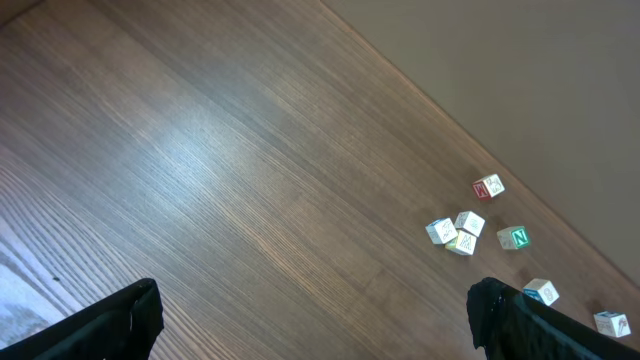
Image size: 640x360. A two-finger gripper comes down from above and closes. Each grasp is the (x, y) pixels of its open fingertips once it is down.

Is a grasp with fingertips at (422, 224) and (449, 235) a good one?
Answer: No

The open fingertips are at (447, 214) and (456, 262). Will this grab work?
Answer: Yes

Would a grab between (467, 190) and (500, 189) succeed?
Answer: Yes

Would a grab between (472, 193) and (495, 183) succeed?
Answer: Yes

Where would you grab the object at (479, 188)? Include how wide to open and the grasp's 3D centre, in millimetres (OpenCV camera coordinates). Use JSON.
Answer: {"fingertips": [[481, 207], [486, 169]], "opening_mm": 69, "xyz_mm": [275, 13, 546]}

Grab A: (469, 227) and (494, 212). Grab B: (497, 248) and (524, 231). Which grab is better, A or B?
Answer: B

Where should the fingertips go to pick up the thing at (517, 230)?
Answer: [[508, 256], [512, 221]]

